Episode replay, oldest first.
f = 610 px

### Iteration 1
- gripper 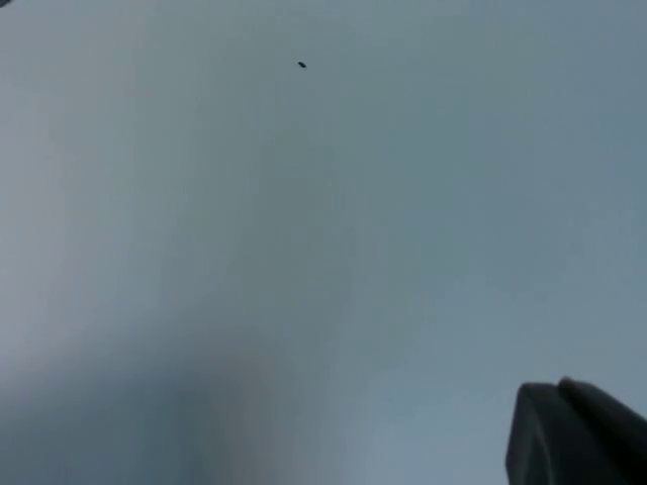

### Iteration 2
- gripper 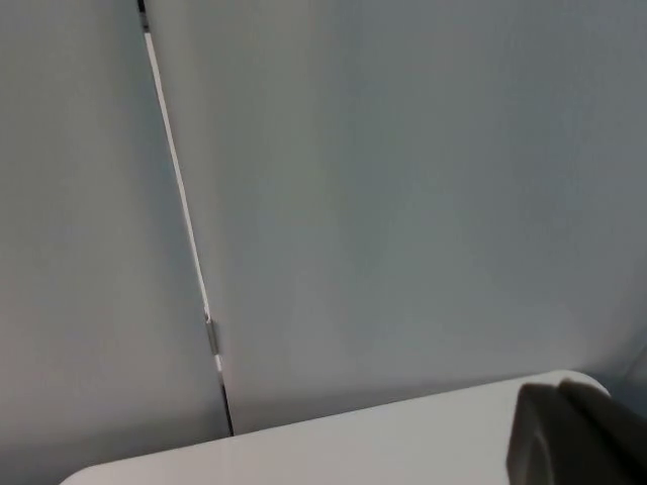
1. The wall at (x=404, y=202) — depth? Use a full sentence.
Judging by eye, the wall at (x=404, y=202) is 430 millimetres from the camera.
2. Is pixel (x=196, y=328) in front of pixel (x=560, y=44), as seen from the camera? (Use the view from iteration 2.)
no
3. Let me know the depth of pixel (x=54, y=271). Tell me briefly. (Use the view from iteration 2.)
The camera depth at pixel (x=54, y=271) is 419 millimetres.
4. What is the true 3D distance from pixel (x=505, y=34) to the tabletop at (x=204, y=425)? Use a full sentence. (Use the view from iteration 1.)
As the crow flies, pixel (x=505, y=34) to the tabletop at (x=204, y=425) is 342 millimetres.
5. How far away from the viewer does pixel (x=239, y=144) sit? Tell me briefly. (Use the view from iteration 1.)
Along the camera's viewing axis, pixel (x=239, y=144) is 438 millimetres out.
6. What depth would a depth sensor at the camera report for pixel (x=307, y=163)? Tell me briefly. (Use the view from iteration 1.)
In camera coordinates, pixel (x=307, y=163) has a depth of 434 millimetres.
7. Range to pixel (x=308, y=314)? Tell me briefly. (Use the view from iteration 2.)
From the lens, pixel (x=308, y=314) is about 492 millimetres away.
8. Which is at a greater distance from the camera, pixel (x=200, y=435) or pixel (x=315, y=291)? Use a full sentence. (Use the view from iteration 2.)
Between pixel (x=315, y=291) and pixel (x=200, y=435), the one that lies farther from the camera is pixel (x=200, y=435).
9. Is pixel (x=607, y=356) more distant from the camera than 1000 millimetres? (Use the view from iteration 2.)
no
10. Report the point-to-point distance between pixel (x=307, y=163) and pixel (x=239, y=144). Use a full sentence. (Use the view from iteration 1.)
In the real scene, pixel (x=307, y=163) and pixel (x=239, y=144) are separated by 50 millimetres, point to point.
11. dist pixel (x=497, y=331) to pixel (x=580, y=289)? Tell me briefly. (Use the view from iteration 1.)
The Euclidean distance from pixel (x=497, y=331) to pixel (x=580, y=289) measures 63 millimetres.
